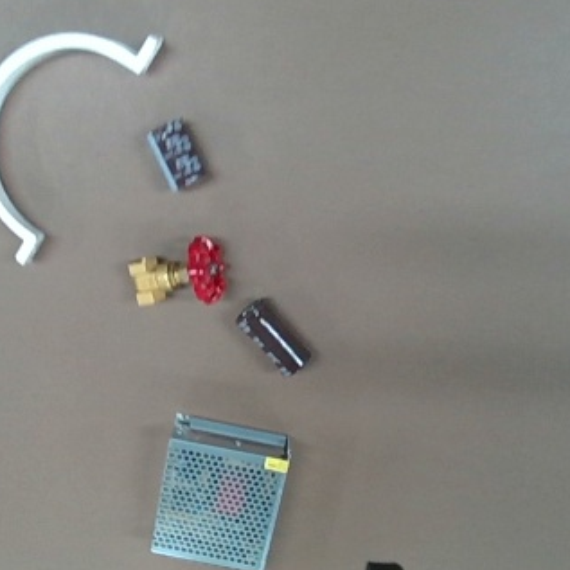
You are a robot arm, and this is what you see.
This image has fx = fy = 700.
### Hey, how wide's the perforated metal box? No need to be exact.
10 cm

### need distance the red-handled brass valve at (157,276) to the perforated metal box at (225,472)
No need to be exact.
17 cm

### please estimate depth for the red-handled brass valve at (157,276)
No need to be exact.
55 cm

